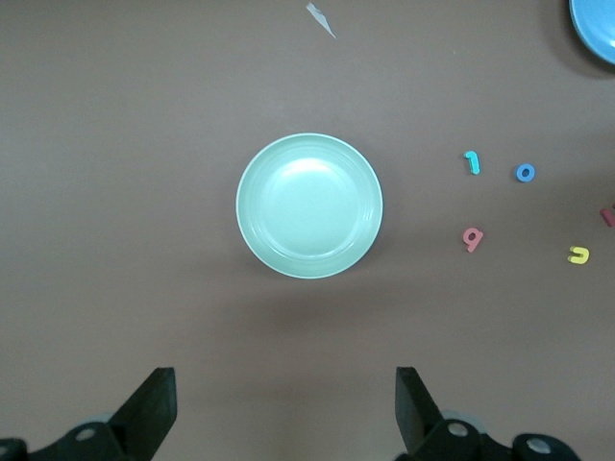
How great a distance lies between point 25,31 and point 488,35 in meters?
0.613

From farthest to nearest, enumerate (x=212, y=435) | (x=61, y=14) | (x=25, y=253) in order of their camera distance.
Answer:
(x=212, y=435) > (x=25, y=253) > (x=61, y=14)

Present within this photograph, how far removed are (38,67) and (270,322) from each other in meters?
0.474

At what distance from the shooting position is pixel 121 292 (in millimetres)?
552

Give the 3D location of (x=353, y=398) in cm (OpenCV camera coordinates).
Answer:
(6.6, 25.5, 57.8)

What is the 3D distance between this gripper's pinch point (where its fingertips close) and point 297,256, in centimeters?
36.7

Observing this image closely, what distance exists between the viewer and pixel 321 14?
48.5cm

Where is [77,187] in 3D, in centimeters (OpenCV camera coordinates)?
(-33.2, -6.7, 52.6)

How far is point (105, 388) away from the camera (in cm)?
57.9

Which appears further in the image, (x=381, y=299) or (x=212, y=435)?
(x=212, y=435)

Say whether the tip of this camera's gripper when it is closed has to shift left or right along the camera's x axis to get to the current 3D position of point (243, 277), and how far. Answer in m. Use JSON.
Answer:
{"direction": "left", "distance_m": 0.088}

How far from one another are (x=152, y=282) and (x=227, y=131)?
24.8 cm

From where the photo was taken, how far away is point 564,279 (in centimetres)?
54.4

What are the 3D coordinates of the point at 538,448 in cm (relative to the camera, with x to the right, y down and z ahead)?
(5.8, 5.4, 9.4)

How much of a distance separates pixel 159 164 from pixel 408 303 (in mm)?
411

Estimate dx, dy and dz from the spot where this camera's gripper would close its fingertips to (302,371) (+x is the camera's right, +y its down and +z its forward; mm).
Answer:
(-2, 147, 407)

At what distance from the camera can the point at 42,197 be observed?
0.528 m

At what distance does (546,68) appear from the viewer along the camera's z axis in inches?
19.45

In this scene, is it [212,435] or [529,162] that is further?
[212,435]

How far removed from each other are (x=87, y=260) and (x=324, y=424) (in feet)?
1.438

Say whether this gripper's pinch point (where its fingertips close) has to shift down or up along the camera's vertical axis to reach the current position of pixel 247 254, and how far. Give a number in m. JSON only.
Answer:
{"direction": "up", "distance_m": 0.033}

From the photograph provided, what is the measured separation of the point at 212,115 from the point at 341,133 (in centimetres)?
17.8

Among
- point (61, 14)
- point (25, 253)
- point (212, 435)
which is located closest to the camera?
point (61, 14)

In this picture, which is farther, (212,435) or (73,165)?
(212,435)

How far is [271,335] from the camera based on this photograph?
0.561 meters

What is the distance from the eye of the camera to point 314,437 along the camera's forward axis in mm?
590

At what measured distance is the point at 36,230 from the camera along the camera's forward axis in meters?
0.537
